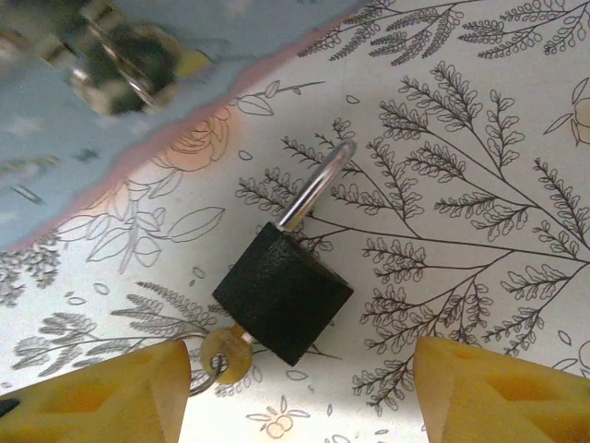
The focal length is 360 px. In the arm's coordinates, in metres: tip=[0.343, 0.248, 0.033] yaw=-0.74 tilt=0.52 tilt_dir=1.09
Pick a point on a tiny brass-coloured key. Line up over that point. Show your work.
Tiny brass-coloured key: at (227, 351)
Going straight down, the gripper lands at: (306, 349)
Error right in the image ≈ -0.025 m
Error up in the image ≈ -0.002 m
Image right, in the arm's axes = (cos(yaw), sin(yaw)) = (cos(-0.74), sin(-0.74)) = (0.738, -0.674)
Image up, in the arm's axes = (-sin(yaw), cos(yaw)) = (0.674, 0.738)
Move = error right × image right + error up × image up = -0.025 × (0.738, -0.674) + (-0.002) × (0.674, 0.738) = (-0.020, 0.015) m
Target = tip + move = (0.343, 0.248) + (-0.020, 0.015) = (0.323, 0.263) m
Length of the move = √((-0.020)² + 0.015²) = 0.025 m
Lined up before the move (within 0.02 m)? 0.025 ≥ 0.02, so no
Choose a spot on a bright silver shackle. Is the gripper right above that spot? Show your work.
Bright silver shackle: at (313, 190)
Going straight down, the gripper lands at: (306, 349)
Error right in the image ≈ 0.002 m
Error up in the image ≈ 0.047 m
Image right, in the arm's axes = (cos(yaw), sin(yaw)) = (cos(-0.74), sin(-0.74)) = (0.738, -0.674)
Image up, in the arm's axes = (-sin(yaw), cos(yaw)) = (0.674, 0.738)
Move = error right × image right + error up × image up = 0.002 × (0.738, -0.674) + 0.047 × (0.674, 0.738) = (0.033, 0.033) m
Target = tip + move = (0.343, 0.248) + (0.033, 0.033) = (0.376, 0.281) m
Length of the move = √(0.033² + 0.033²) = 0.047 m
Lined up (within 0.02 m)? 0.047 ≥ 0.02, so no
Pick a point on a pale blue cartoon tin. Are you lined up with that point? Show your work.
Pale blue cartoon tin: at (55, 138)
Going straight down, the gripper lands at: (306, 349)
Error right in the image ≈ -0.085 m
Error up in the image ≈ 0.067 m
Image right, in the arm's axes = (cos(yaw), sin(yaw)) = (cos(-0.74), sin(-0.74)) = (0.738, -0.674)
Image up, in the arm's axes = (-sin(yaw), cos(yaw)) = (0.674, 0.738)
Move = error right × image right + error up × image up = -0.085 × (0.738, -0.674) + 0.067 × (0.674, 0.738) = (-0.018, 0.107) m
Target = tip + move = (0.343, 0.248) + (-0.018, 0.107) = (0.325, 0.355) m
Length of the move = √((-0.018)² + 0.107²) = 0.109 m
Lined up (within 0.02 m)? 0.109 ≥ 0.02, so no
